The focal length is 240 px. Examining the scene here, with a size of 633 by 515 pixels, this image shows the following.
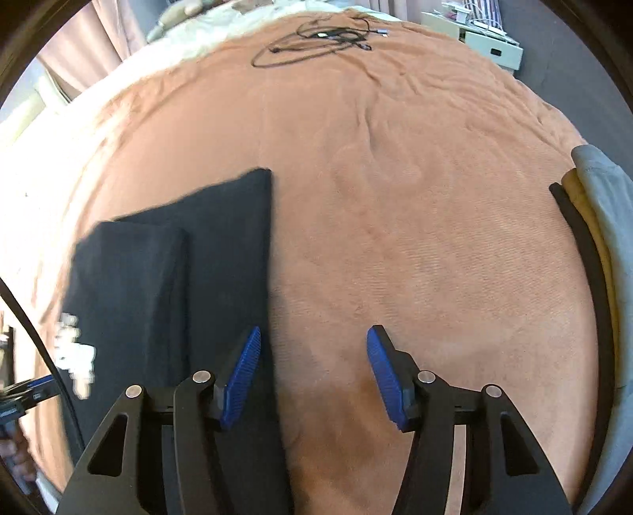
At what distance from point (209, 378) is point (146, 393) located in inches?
1.09

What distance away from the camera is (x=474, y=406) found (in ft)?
0.204

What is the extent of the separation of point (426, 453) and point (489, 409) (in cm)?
3.1

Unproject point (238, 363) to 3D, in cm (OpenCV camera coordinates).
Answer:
(-3.1, 3.9, 9.2)

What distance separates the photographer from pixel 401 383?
0.075 meters

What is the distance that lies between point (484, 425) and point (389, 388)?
0.132 feet

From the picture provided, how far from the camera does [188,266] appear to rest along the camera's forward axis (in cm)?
15.6

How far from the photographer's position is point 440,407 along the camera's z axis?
61mm

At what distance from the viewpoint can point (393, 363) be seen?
0.088 m

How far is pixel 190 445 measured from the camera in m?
0.047

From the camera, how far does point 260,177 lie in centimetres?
17.0

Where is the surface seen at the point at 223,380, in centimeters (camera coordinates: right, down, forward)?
(-3.3, 4.1, 7.8)

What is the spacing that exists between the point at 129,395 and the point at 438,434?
0.341 ft

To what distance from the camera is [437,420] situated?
0.185 ft

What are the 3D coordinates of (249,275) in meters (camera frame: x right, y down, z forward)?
(-0.039, 0.005, 0.147)

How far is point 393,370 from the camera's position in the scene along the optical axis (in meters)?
0.083
